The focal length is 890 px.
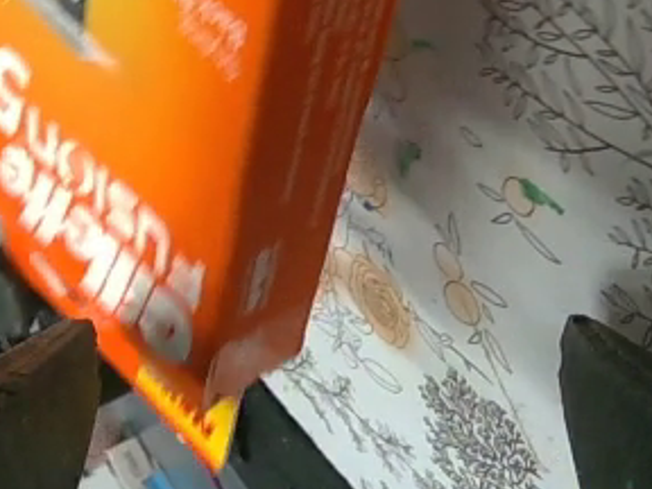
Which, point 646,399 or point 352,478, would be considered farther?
point 352,478

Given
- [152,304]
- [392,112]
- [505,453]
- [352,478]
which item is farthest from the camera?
[352,478]

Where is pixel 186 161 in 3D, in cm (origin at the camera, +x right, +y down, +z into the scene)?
(-2.1, -1.2, 13.2)

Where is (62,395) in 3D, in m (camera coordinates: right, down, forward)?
(-0.038, 0.022, 0.129)

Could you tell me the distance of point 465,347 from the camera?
205 millimetres

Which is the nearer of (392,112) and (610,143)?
(610,143)

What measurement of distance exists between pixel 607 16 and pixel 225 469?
0.476m

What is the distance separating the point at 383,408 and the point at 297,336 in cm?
11.4

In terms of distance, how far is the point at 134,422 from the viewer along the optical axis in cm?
88.6

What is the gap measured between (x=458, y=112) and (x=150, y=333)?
0.070 meters

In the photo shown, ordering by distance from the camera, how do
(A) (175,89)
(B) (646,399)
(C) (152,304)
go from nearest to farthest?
(B) (646,399) < (A) (175,89) < (C) (152,304)

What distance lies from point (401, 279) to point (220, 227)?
9.4 centimetres

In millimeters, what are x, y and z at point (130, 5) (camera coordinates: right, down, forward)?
(-28, -35, 128)

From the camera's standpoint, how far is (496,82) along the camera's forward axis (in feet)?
0.503

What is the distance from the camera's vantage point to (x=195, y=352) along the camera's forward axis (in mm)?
149

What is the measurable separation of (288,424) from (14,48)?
0.257 meters

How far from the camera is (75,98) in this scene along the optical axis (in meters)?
0.147

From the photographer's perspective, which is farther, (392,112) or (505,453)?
(505,453)

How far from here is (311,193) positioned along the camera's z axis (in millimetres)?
139

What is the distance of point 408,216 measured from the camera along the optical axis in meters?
0.203

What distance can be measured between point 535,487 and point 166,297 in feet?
0.342

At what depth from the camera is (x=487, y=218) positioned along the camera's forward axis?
0.174m

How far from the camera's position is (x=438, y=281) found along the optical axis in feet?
0.666
